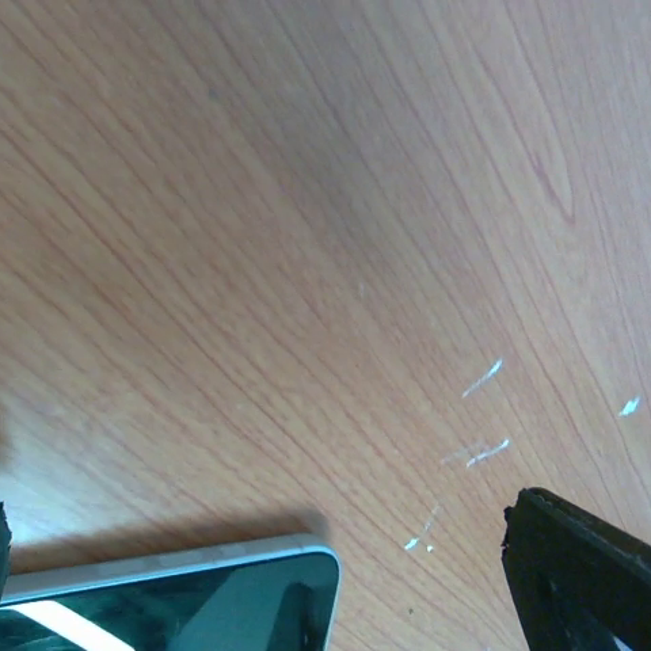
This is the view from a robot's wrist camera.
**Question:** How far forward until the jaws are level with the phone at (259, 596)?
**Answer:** 27 millimeters forward.

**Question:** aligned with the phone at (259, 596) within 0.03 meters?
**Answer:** No.

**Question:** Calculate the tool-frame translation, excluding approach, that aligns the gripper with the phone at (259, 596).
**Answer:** 2 millimeters right, then 54 millimeters down.

